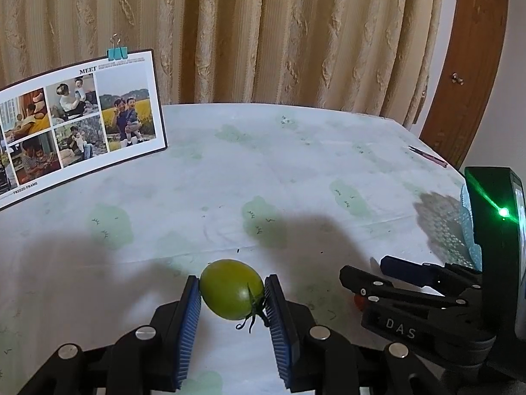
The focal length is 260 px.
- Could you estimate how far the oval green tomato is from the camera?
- about 0.109 m
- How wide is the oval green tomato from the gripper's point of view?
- about 0.027 m
